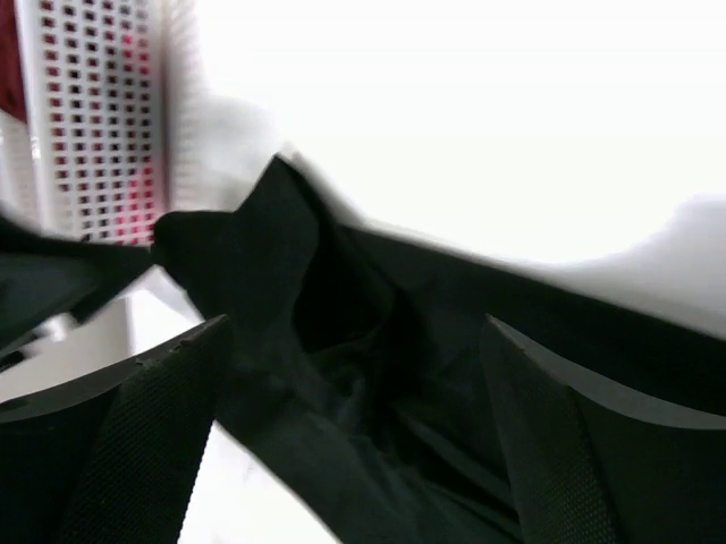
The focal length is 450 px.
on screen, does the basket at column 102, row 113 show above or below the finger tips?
above

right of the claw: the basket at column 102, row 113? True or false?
false

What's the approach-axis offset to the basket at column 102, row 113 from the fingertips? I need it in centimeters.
23.8 cm

